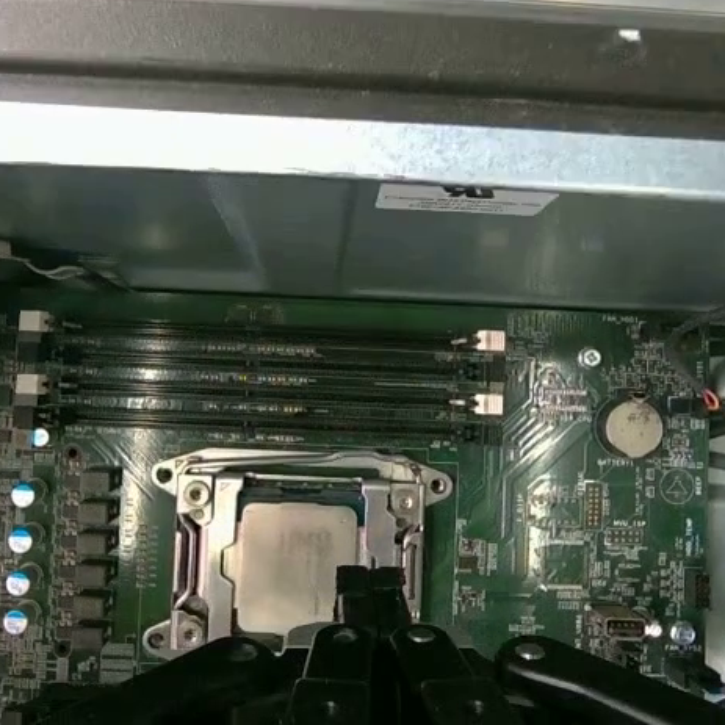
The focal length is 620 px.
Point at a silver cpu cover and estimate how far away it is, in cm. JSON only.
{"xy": [268, 520], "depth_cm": 20.5}
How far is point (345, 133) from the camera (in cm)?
6.8
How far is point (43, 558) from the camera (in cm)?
21.0
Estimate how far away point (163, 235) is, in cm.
15.2
